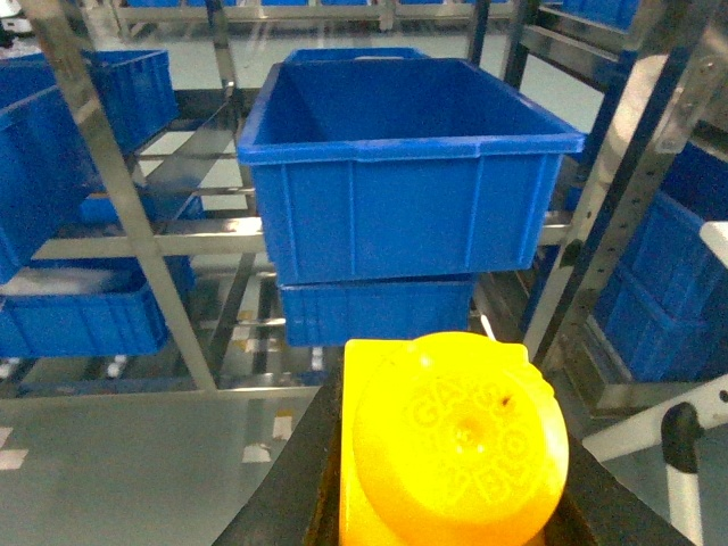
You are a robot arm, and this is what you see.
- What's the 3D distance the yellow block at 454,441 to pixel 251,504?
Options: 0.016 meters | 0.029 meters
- 0.029 meters
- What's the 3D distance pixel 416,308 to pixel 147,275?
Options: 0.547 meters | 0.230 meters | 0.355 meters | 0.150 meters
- 0.547 meters
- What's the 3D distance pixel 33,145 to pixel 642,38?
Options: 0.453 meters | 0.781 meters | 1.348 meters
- 0.781 meters
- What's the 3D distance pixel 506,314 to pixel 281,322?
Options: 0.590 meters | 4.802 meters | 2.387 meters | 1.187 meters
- 0.590 meters
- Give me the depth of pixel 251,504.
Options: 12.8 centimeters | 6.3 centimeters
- 6.3 centimeters
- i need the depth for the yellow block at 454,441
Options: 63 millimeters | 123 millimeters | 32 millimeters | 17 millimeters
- 63 millimeters
